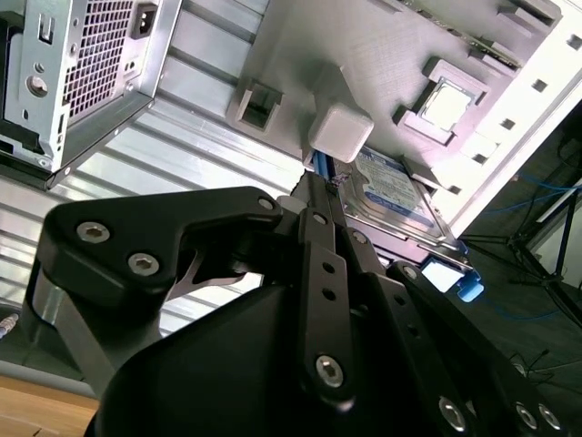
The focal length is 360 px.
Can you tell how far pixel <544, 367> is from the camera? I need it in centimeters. ~179.7 centimeters.
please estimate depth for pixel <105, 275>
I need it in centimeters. ~6.7 centimeters.
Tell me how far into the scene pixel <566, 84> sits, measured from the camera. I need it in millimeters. ~321 millimeters.
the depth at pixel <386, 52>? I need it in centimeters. ~30.4 centimeters.
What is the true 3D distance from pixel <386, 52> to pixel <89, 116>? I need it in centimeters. ~23.7 centimeters.
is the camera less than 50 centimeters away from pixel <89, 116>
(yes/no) Yes.
